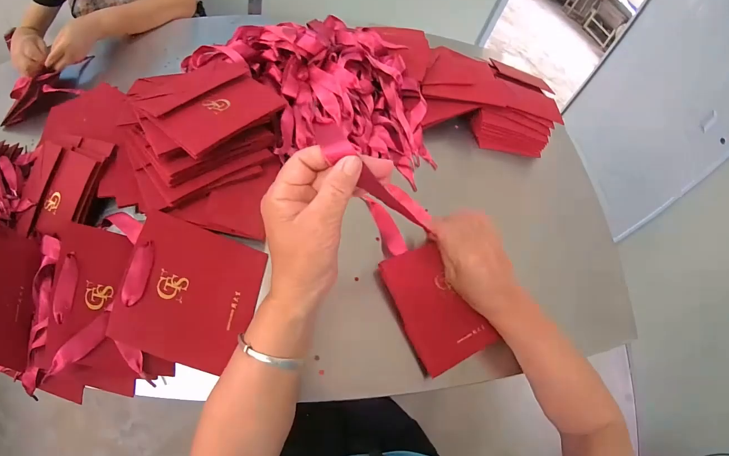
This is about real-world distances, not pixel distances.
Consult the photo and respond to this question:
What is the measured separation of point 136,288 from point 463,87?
1.754ft

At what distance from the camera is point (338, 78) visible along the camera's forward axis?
41.9cm

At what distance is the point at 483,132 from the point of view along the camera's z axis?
0.530 meters

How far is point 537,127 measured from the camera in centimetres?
54.9

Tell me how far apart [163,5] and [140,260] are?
621 mm

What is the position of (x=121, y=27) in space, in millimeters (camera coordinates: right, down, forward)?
(-498, -435, 491)

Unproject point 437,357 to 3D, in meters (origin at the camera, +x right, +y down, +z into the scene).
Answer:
(0.081, 0.140, 0.351)

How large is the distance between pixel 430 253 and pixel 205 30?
0.715 metres

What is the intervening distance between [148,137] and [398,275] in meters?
0.322

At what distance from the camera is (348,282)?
382mm

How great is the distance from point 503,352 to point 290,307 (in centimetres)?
27.9

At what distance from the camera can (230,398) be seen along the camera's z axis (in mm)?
236

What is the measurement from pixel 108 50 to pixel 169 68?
15.8 centimetres

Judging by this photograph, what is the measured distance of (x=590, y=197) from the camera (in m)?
0.563

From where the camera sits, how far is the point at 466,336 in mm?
372

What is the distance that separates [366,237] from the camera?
41.5 cm

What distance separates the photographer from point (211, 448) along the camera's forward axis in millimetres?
227

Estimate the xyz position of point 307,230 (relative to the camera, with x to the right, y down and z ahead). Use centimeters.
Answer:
(-3.8, 0.1, 22.9)
